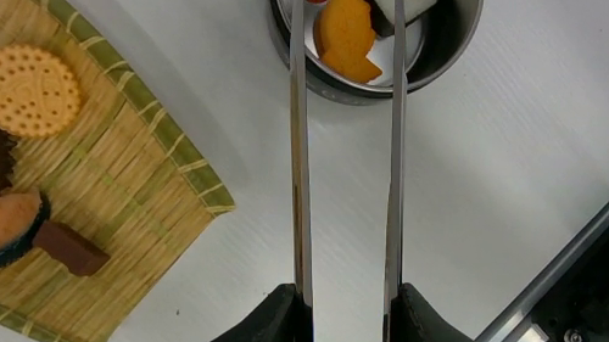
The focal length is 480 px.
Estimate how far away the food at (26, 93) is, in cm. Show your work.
Physical span ≈ 4.7 cm
Endpoints: (26, 45), (26, 136)
Span in pixels = 136 - 45 = 91 px
Distance = focal length · physical span / span in pixels = 480 · 4.7 / 91 = 24.8 cm
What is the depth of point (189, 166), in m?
0.27
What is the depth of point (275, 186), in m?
0.32
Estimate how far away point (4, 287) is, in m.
0.27
